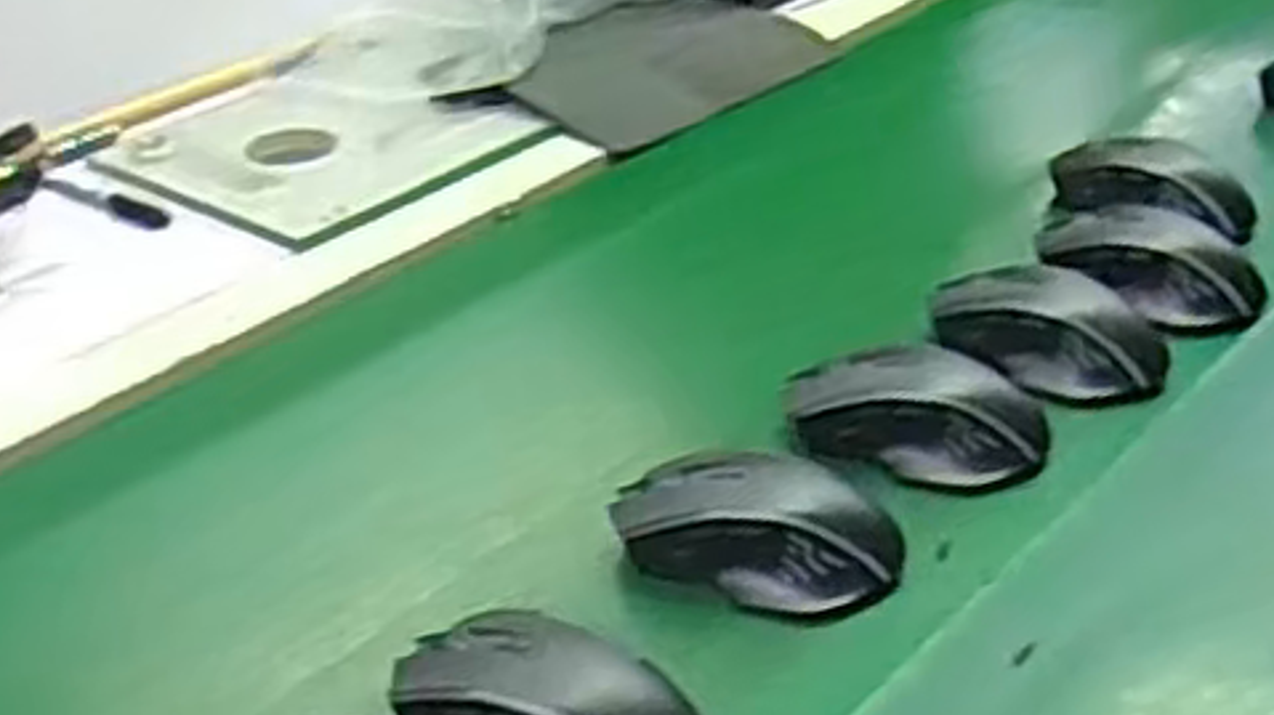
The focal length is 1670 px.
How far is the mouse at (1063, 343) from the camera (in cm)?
80.5
